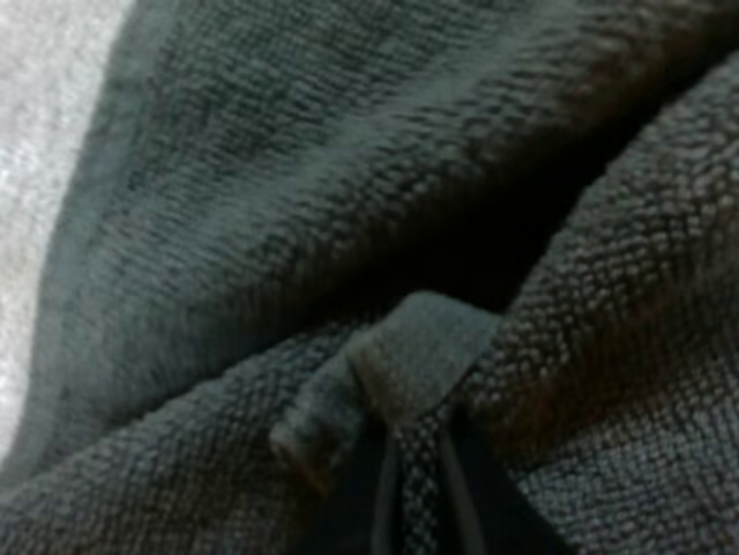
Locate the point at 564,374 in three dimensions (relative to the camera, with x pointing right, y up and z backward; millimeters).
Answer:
(29, -13, -110)

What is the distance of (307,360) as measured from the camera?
0.12 m

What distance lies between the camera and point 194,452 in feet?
0.39

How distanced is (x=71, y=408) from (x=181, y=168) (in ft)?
0.17

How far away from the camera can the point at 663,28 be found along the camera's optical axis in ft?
0.35

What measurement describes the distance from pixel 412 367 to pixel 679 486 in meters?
0.04

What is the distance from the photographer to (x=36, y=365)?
0.14 metres

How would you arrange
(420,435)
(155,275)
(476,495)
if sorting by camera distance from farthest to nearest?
(155,275) → (420,435) → (476,495)

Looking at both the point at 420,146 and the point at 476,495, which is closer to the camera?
the point at 476,495

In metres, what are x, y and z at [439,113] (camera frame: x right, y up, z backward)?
(0.010, 0.029, -0.116)

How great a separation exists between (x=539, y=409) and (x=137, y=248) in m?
0.08

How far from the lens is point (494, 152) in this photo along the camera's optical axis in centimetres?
11.3

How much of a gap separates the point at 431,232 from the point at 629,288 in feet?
0.11

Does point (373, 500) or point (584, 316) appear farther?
point (584, 316)

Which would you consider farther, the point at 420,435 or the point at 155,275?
the point at 155,275

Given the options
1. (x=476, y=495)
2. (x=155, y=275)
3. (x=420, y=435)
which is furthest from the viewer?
(x=155, y=275)

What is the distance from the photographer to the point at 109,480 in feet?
0.39

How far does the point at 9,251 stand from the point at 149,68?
0.154ft

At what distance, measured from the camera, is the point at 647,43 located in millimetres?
109

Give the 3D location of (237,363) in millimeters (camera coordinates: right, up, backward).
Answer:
(-25, -14, -127)

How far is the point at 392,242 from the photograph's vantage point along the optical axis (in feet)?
0.39

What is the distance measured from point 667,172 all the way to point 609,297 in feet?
0.07

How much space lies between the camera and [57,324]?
0.14m
